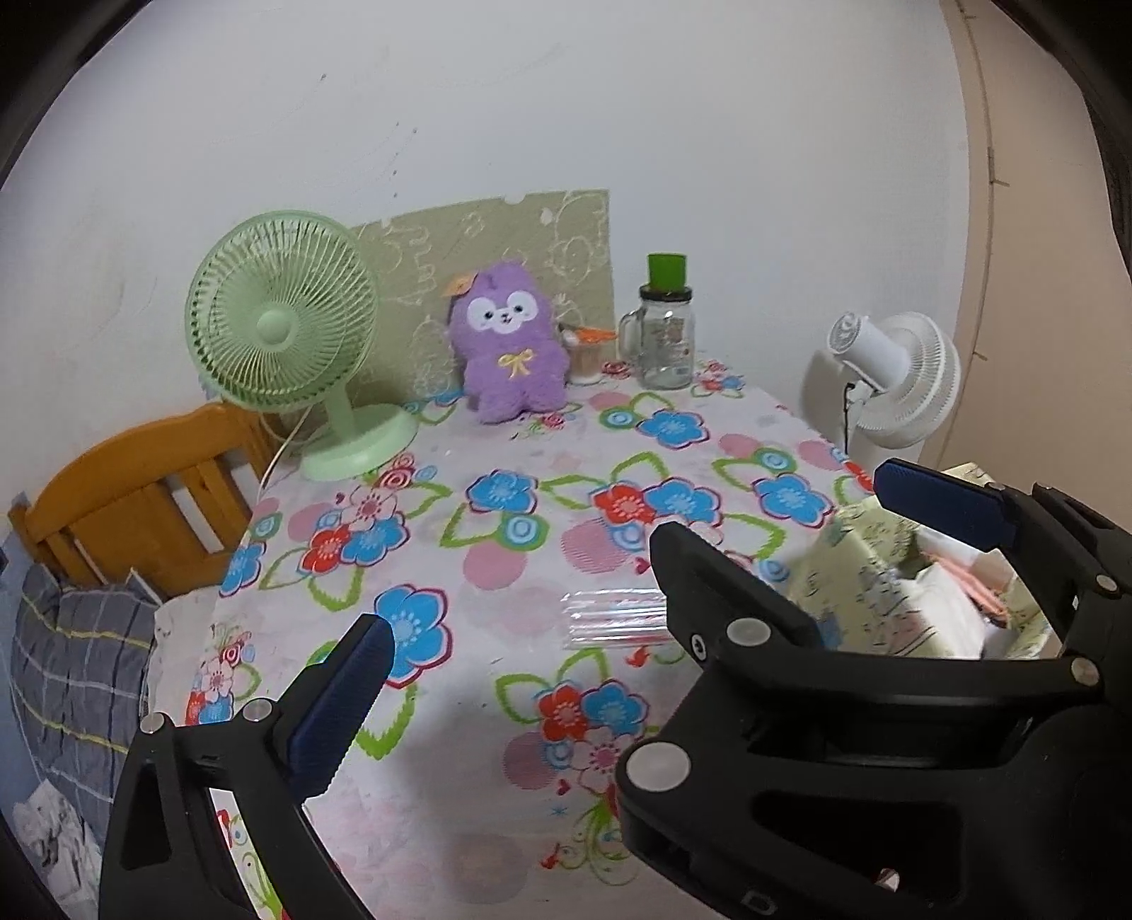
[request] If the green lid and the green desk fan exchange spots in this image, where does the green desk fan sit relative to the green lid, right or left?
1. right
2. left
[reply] 1.
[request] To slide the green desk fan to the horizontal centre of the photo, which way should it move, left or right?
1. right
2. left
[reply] 1.
